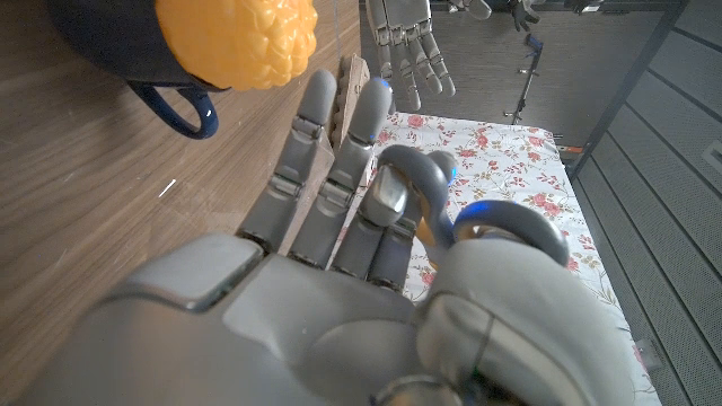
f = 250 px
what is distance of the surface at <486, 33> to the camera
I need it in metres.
around 1.74m

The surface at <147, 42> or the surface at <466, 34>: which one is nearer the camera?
the surface at <147, 42>

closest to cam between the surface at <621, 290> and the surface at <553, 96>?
the surface at <621, 290>

